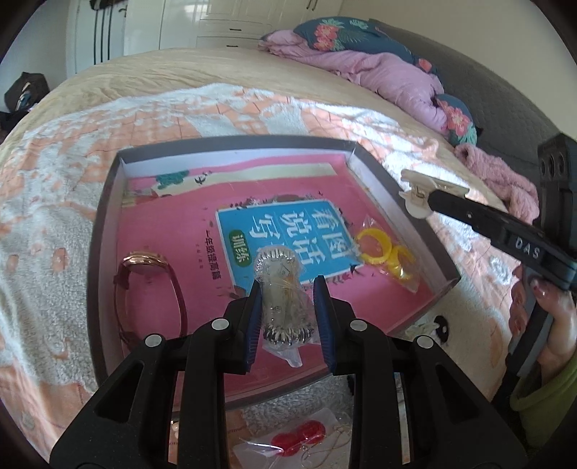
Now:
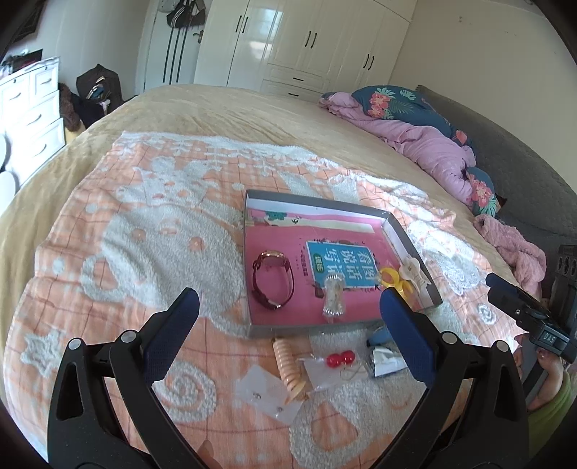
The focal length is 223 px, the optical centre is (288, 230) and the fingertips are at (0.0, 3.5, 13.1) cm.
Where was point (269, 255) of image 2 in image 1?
[134, 262]
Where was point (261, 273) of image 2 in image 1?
[139, 292]
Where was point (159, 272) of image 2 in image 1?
[24, 319]
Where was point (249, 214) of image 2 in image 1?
[130, 187]
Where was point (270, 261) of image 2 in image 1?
[146, 269]
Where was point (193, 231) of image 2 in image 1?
[57, 240]
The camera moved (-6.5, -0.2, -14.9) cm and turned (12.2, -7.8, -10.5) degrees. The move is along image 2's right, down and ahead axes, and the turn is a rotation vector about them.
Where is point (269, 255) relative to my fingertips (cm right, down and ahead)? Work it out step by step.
In image 1: (134, 262)
Lens distortion: too large to triangulate
Depth by eye ≈ 27.2 cm
Right of the camera = (x − centre x) × depth ÷ focal length = (269 − 288) × 27.2 ÷ 223 = -2.3 cm
Down from the camera = (y − centre y) × depth ÷ focal length = (255 − 230) × 27.2 ÷ 223 = 3.0 cm
Offset = (right, down, depth) − fingertips = (-2.3, 3.0, 27.2) − (0.0, 3.5, 13.1) = (-2.3, -0.5, 14.1) cm
If I closed now, would that point be between the fingertips? no
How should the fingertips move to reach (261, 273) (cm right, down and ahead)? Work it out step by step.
In image 1: (139, 292)
Lens distortion: too large to triangulate
Depth by eye ≈ 28.5 cm
Right of the camera = (x − centre x) × depth ÷ focal length = (261 − 288) × 28.5 ÷ 223 = -3.5 cm
Down from the camera = (y − centre y) × depth ÷ focal length = (273 − 230) × 28.5 ÷ 223 = 5.5 cm
Offset = (right, down, depth) − fingertips = (-3.5, 5.5, 28.5) − (0.0, 3.5, 13.1) = (-3.5, 2.0, 15.4) cm
If I closed now, would that point be between the fingertips? no
